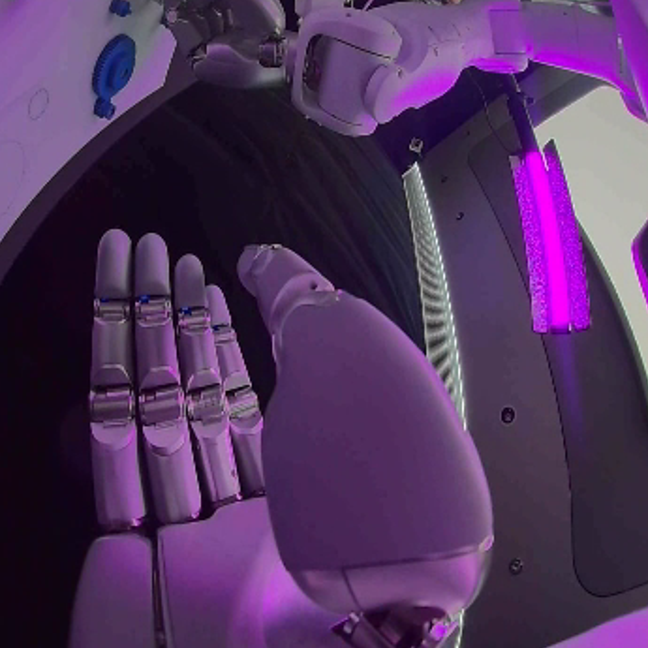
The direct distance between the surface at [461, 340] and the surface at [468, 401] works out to 0.34 m.
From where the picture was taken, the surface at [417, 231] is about 2.32 m away.
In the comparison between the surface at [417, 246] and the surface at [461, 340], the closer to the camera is the surface at [461, 340].
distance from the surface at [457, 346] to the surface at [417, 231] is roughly 1.10 m
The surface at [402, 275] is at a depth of 1.77 m.
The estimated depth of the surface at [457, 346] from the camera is 1.58 m.
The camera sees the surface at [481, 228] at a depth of 1.77 m.
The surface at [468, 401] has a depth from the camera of 1.36 m.
